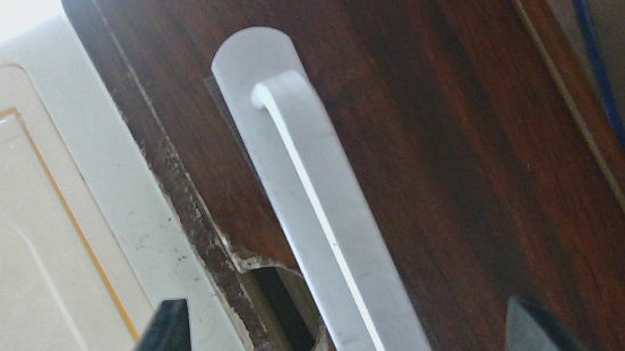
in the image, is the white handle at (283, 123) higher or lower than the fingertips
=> The white handle at (283, 123) is higher in the image.
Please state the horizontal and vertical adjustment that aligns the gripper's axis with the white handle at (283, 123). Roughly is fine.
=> The gripper should go 2 cm to the left and 5 cm up.
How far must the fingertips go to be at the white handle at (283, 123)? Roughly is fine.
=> Something like 6 cm.
